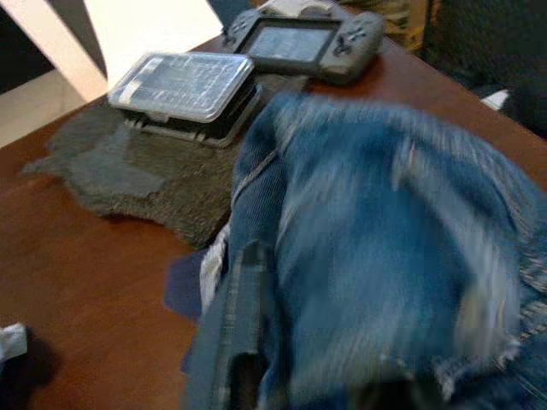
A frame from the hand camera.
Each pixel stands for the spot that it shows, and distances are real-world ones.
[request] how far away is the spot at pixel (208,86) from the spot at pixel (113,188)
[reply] distance from the spot at pixel (113,188) to the spot at pixel (208,86) is roughly 13.9 cm
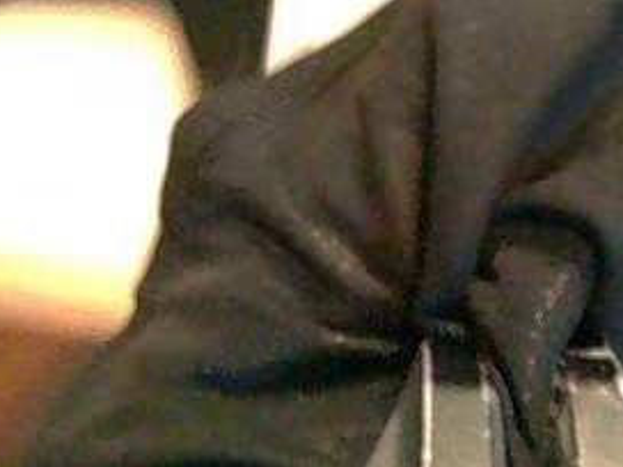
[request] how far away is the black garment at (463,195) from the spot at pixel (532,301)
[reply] distance from the spot at pixel (532,301) to the black garment at (463,195) is roughly 1.5 cm
